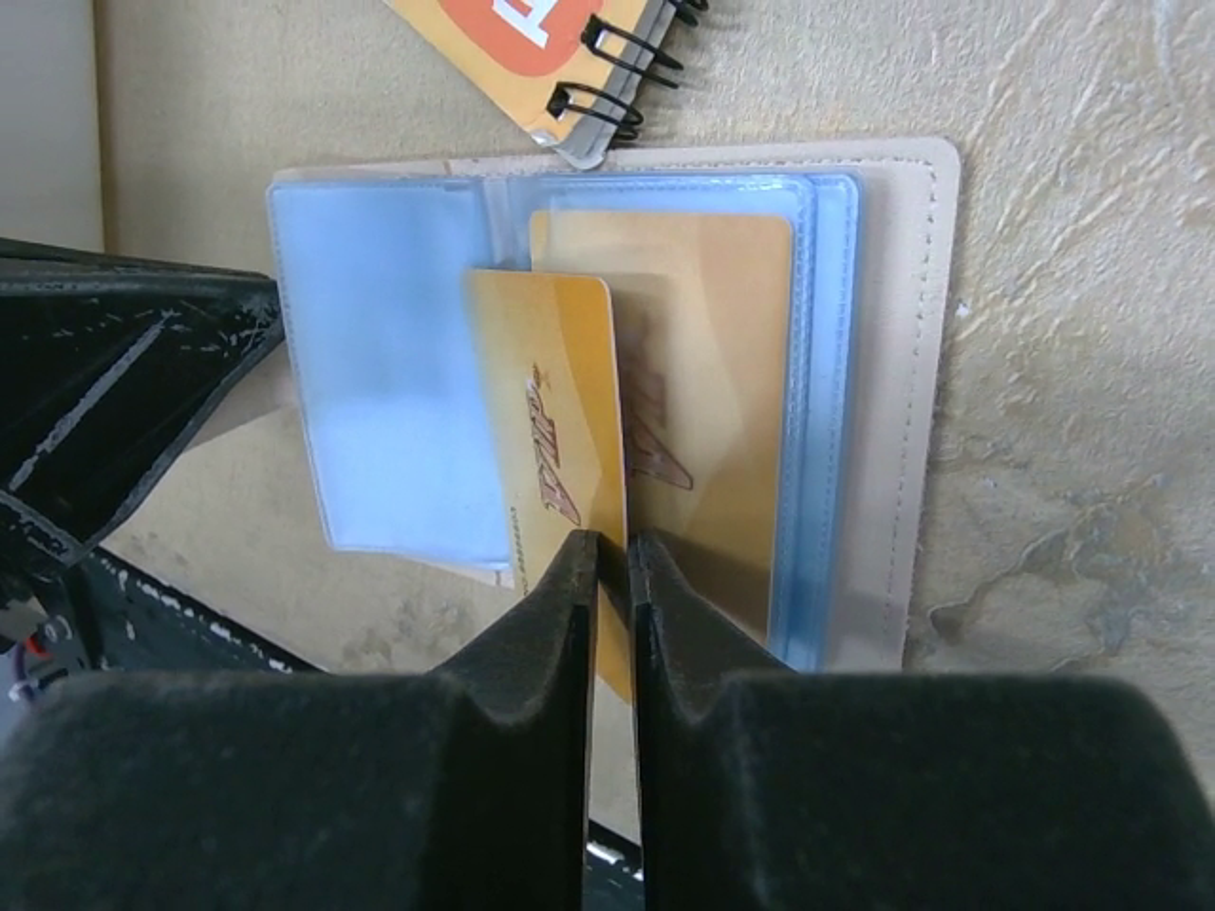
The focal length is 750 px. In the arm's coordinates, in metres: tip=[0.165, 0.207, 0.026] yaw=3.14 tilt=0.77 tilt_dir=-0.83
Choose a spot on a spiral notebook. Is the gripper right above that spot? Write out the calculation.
Spiral notebook: pixel (562, 65)
Going straight down, the gripper lands at: (658, 515)
Error right in the image ≈ -0.010 m
Error up in the image ≈ 0.087 m
Image right, in the arm's axes = (cos(yaw), sin(yaw)) = (cos(3.14), sin(3.14)) = (-1.000, 0.002)
Image up, in the arm's axes = (-sin(yaw), cos(yaw)) = (-0.002, -1.000)
Move = error right · image right + error up · image up = -0.010 · (-1.000, 0.002) + 0.087 · (-0.002, -1.000) = (0.010, -0.087) m
Target = tip + move = (0.165, 0.207) + (0.010, -0.087) = (0.175, 0.120) m
Distance to move = √(0.010² + (-0.087)²) = 0.088 m
Lined up (within 0.02 m)? 0.088 ≥ 0.02, so no
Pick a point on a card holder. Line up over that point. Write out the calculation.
Card holder: pixel (376, 255)
Going straight down, the gripper lands at: (658, 515)
Error right in the image ≈ -0.065 m
Error up in the image ≈ 0.054 m
Image right, in the arm's axes = (cos(yaw), sin(yaw)) = (cos(3.14), sin(3.14)) = (-1.000, 0.002)
Image up, in the arm's axes = (-sin(yaw), cos(yaw)) = (-0.002, -1.000)
Move = error right · image right + error up · image up = -0.065 · (-1.000, 0.002) + 0.054 · (-0.002, -1.000) = (0.065, -0.054) m
Target = tip + move = (0.165, 0.207) + (0.065, -0.054) = (0.230, 0.153) m
Distance to move = √(0.065² + (-0.054)²) = 0.085 m
Lined up before the move (within 0.02 m)? 0.085 ≥ 0.02, so no
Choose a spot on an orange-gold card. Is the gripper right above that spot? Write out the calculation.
Orange-gold card: pixel (545, 340)
Going straight down, the gripper lands at: (658, 515)
Error right in the image ≈ -0.016 m
Error up in the image ≈ 0.040 m
Image right, in the arm's axes = (cos(yaw), sin(yaw)) = (cos(3.14), sin(3.14)) = (-1.000, 0.002)
Image up, in the arm's axes = (-sin(yaw), cos(yaw)) = (-0.002, -1.000)
Move = error right · image right + error up · image up = -0.016 · (-1.000, 0.002) + 0.040 · (-0.002, -1.000) = (0.016, -0.040) m
Target = tip + move = (0.165, 0.207) + (0.016, -0.040) = (0.181, 0.167) m
Distance to move = √(0.016² + (-0.040)²) = 0.043 m
Lined up (within 0.02 m)? 0.043 ≥ 0.02, so no
